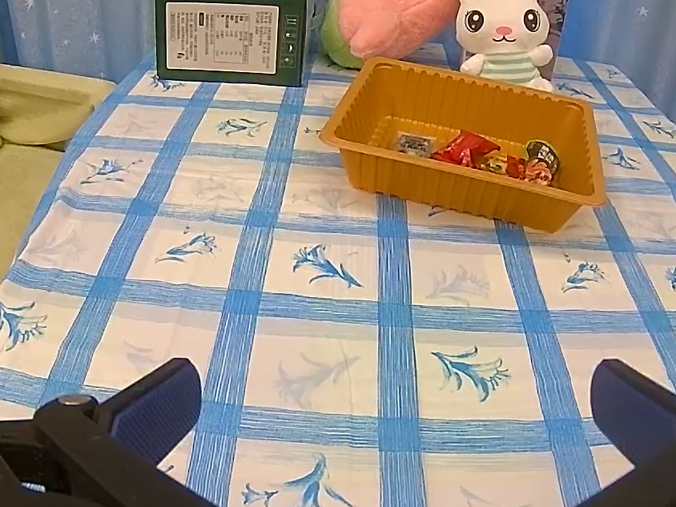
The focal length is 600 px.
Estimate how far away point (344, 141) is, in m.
0.548
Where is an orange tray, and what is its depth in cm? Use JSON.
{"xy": [396, 182], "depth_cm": 58.0}
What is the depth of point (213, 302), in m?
0.454
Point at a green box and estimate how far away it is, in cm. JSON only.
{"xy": [232, 26], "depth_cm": 72.5}
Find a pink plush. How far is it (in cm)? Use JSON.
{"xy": [396, 14], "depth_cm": 80.2}
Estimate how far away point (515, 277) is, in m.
0.525
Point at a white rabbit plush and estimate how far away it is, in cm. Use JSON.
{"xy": [504, 26], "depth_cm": 73.5}
